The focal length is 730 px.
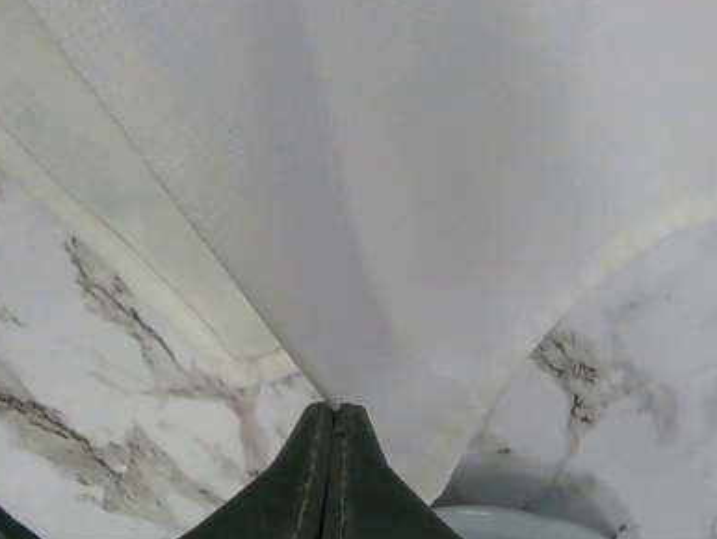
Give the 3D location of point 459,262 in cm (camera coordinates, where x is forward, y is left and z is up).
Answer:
(20.6, -2.9, 0.2)

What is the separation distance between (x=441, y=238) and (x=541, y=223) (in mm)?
29

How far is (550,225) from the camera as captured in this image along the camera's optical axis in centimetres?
20.6

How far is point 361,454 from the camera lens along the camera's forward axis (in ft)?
0.363

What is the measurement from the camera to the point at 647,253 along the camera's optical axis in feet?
0.690

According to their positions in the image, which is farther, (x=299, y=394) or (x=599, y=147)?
(x=299, y=394)

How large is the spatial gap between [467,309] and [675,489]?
127 mm

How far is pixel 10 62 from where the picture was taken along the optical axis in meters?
0.177

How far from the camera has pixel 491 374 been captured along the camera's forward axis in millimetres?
223

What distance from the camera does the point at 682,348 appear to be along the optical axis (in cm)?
23.0

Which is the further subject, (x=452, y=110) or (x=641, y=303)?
(x=641, y=303)

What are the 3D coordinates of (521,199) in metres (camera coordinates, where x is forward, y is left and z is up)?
(0.201, -0.045, 0.019)

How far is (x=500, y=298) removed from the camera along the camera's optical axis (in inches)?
8.41

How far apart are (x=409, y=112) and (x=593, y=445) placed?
14.0 cm

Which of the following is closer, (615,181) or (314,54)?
(314,54)

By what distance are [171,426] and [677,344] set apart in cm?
16.7

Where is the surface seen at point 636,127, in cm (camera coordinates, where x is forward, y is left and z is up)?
(19.3, -7.3, 3.7)

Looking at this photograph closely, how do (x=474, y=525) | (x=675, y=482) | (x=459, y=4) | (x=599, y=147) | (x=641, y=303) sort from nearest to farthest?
(x=459, y=4) → (x=599, y=147) → (x=641, y=303) → (x=474, y=525) → (x=675, y=482)

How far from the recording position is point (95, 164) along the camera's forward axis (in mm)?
191

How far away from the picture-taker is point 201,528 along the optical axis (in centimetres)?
8.5

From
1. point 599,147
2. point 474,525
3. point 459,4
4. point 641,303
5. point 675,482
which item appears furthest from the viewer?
point 675,482

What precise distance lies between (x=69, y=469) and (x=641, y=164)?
21.1 centimetres
